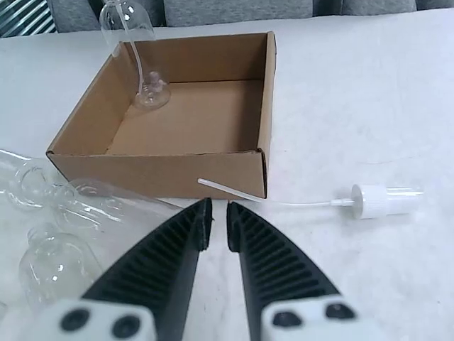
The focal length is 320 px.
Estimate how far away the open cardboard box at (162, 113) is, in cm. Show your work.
True span: about 14.7 cm
Endpoints: (72, 111), (271, 116)
Span in pixels = sqrt((271 - 72)^2 + (116 - 111)^2) = 199 px
Depth = focal length * true span / span in pixels = 320 * 14.7 / 199 = 23.6 cm
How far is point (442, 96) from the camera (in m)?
0.281
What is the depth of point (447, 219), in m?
0.210
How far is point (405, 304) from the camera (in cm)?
18.4
